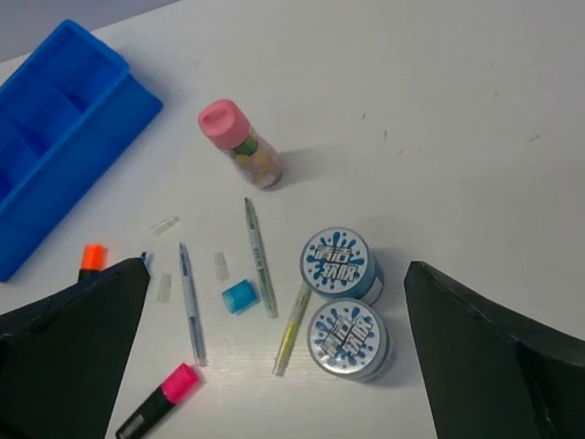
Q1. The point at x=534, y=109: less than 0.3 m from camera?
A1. no

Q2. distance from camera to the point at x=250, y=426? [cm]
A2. about 43.9 cm

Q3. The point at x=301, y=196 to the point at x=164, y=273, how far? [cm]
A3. about 18.6 cm

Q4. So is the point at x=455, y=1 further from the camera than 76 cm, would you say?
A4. no

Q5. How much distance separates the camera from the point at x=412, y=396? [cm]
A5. about 40.0 cm

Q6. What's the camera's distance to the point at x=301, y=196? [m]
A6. about 0.511 m

